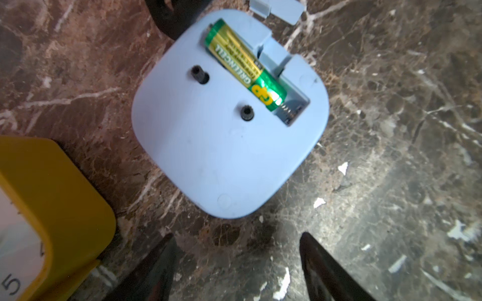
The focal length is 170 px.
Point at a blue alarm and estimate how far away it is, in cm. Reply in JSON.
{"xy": [208, 155], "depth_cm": 8.3}
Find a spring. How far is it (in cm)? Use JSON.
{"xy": [287, 110], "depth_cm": 8.4}
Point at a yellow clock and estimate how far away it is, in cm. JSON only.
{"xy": [52, 195], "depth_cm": 9.8}
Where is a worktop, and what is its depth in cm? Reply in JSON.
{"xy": [391, 155], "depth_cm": 11.6}
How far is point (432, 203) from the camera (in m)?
0.113
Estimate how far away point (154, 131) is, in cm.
8.6
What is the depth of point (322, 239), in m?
0.115
